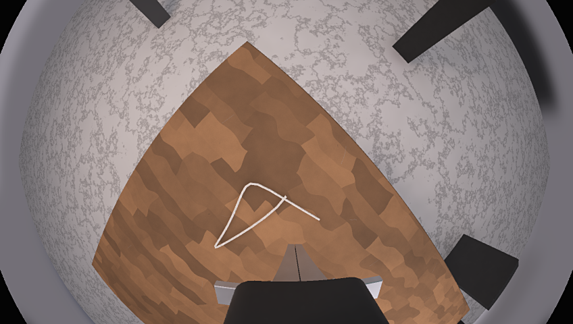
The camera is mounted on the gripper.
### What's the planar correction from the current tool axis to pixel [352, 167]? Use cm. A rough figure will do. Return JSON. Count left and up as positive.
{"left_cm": -9, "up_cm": 6}

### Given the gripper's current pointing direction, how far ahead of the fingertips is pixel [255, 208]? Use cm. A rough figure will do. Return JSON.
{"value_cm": 12}

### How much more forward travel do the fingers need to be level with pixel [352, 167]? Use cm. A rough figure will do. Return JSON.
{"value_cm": 12}

